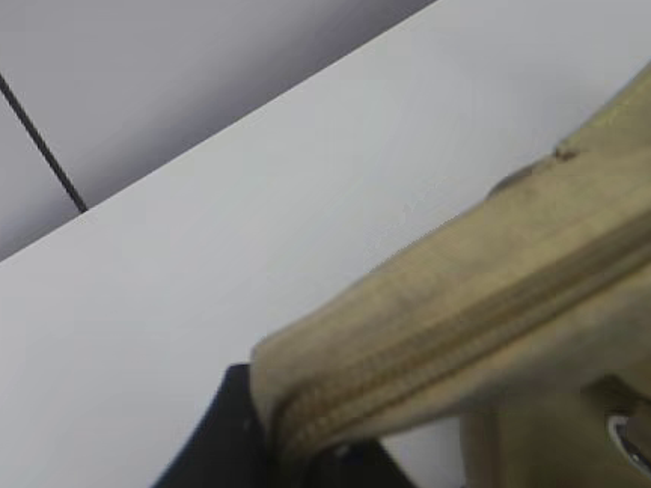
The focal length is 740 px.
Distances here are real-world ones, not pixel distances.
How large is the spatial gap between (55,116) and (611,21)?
376 mm

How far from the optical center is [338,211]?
44.5 cm

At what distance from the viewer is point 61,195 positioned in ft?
1.639

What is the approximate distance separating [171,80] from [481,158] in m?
0.218

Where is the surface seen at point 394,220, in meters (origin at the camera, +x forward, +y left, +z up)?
(0.434, -0.040, 0.014)

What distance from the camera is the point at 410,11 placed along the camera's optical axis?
631 millimetres

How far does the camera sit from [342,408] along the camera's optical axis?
98mm

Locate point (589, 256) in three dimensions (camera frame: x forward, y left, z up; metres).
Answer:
(0.103, -0.035, -0.002)

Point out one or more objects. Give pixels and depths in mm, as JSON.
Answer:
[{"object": "zipper", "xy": [508, 317], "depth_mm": 101}]

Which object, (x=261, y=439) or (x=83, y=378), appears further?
(x=83, y=378)

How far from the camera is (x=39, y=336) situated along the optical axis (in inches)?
16.53

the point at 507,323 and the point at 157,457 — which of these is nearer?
the point at 507,323

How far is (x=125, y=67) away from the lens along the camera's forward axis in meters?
0.479

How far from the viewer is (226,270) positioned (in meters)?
0.430

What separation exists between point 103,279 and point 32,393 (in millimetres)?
79

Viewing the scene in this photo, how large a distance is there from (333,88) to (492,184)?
140 mm

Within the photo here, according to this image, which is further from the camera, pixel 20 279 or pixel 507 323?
pixel 20 279

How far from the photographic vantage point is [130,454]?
14.37 inches
